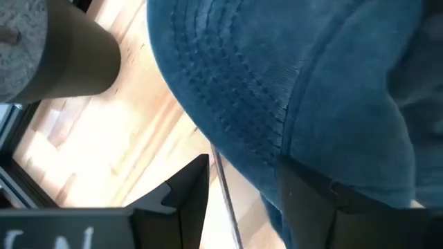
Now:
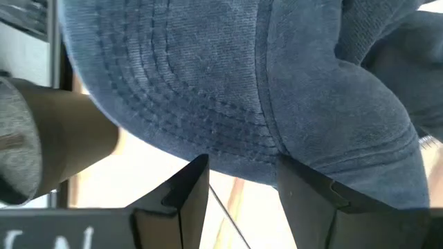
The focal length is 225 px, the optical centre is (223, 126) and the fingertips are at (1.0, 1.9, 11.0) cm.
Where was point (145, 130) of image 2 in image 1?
[175, 73]
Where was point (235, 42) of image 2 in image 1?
[297, 35]
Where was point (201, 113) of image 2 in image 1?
[234, 82]
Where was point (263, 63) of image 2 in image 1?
[311, 65]
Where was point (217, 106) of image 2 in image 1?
[252, 83]
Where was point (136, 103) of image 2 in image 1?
[183, 43]
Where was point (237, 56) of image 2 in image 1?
[293, 47]
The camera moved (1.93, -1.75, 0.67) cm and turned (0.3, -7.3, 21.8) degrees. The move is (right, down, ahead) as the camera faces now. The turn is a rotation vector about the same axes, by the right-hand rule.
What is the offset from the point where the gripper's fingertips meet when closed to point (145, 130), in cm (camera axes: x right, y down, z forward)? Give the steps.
Same point in image 1: (175, 73)
Lens distortion: small
With the camera's turn undone = (175, 73) rotated by (-0.3, 7.3, -21.8) degrees = (188, 91)
Shift in x = 188 - 145 = 43 px
Pixels from centre = 188 - 223 = -35 px
Depth = (focal length * move right - pixels from centre * move ahead) / shift = (225 * 1.93 - (-35) * 0.67) / 43 = (434.25 - (-23.45)) / 43 = 457.7 / 43 = 10.6 cm
Right of the camera = (x - centre x) * depth / focal length = (145 - 223) * 10.6 / 225 = -3.7 cm
Down from the camera = (y - centre y) * depth / focal length = (130 - 126) * 10.6 / 225 = 0.2 cm
From the fingertips = (right, down, depth) - fingertips = (-3.7, 0.2, 10.6) - (1.0, 1.9, 11.0) = (-4.7, -1.7, -0.4) cm
If I closed now, would that point be between the fingertips? maybe
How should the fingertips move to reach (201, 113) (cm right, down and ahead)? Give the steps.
Same point in image 1: (234, 82)
Lens distortion: small
With the camera's turn undone = (234, 82) rotated by (-0.3, 7.3, -21.8) degrees = (245, 76)
Shift in x = 245 - 201 = 44 px
Pixels from centre = 245 - 223 = 22 px
Depth = (focal length * move right - pixels from centre * move ahead) / shift = (225 * 1.93 - 22 * 0.67) / 44 = (434.25 - 14.74) / 44 = 419.51 / 44 = 9.5 cm
Right of the camera = (x - centre x) * depth / focal length = (201 - 223) * 9.5 / 225 = -0.9 cm
Down from the camera = (y - centre y) * depth / focal length = (113 - 126) * 9.5 / 225 = -0.5 cm
From the fingertips = (right, down, depth) - fingertips = (-0.9, -0.5, 9.5) - (1.0, 1.9, 11.0) = (-1.9, -2.4, -1.5) cm
If I closed now, would that point be between the fingertips? no
